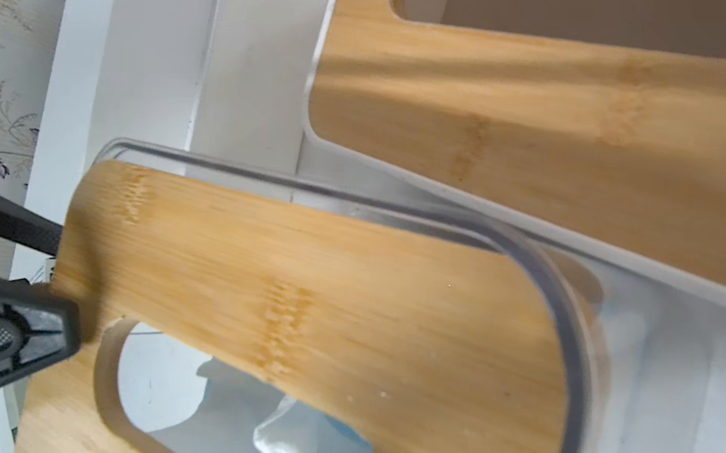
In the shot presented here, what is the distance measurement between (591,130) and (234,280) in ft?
0.303

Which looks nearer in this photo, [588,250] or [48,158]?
[588,250]

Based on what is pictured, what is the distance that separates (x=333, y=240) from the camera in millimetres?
113

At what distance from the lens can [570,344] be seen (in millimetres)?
80

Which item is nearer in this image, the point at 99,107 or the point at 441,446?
the point at 441,446

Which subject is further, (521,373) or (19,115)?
(19,115)

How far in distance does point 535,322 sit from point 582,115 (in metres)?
0.062

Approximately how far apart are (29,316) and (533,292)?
0.141 m

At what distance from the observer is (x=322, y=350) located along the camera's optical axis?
0.362 ft

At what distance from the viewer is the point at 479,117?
0.144 metres

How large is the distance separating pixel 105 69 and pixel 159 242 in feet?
0.743

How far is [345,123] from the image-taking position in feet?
0.595

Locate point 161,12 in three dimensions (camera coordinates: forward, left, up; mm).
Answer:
(350, 123, 125)

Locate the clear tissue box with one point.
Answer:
[573,380]

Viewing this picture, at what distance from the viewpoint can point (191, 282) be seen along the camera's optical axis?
0.454 ft

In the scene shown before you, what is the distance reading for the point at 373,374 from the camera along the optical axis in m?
0.102

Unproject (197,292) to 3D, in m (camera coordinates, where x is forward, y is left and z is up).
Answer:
(0.137, 0.040, -0.016)

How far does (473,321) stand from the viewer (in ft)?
0.296
